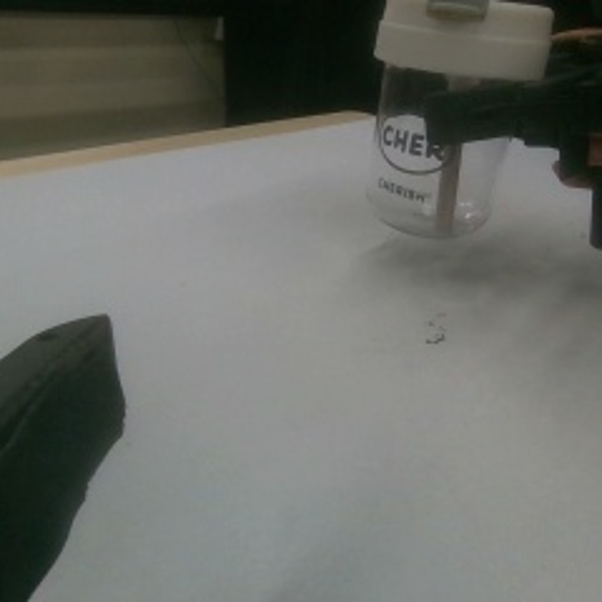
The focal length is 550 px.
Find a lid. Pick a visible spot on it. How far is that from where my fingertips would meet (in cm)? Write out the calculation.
Where the fingertips would meet: at (362, 337), depth: about 11.4 cm
Lid: at (465, 38), depth: about 23.4 cm
Ahead = object depth - fingertip depth = 23.4 - 11.4 = 12.0 cm
Right of the fingertips: about 5.5 cm
Down from the fingertips: about -12.1 cm
Straight-line distance = sqrt(ahead^2 + right^2 + down^2) = sqrt(12.0^2 + 5.5^2 + (-12.1)^2) = 17.9 cm
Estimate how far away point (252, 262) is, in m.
0.316
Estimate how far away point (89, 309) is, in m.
0.261
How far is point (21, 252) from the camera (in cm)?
30.1
